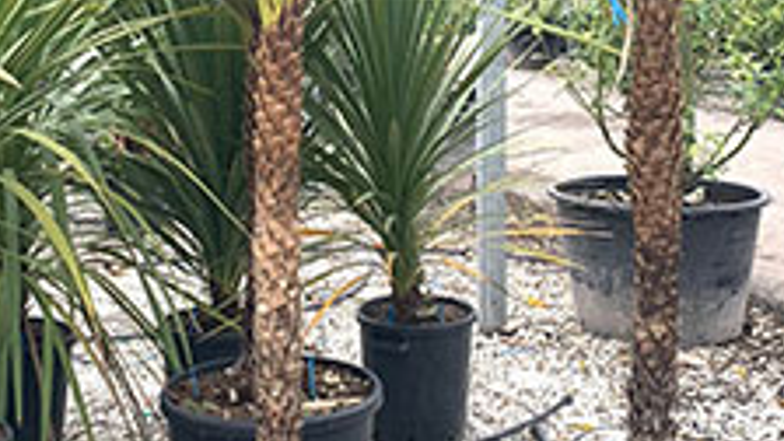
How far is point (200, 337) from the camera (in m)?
2.62
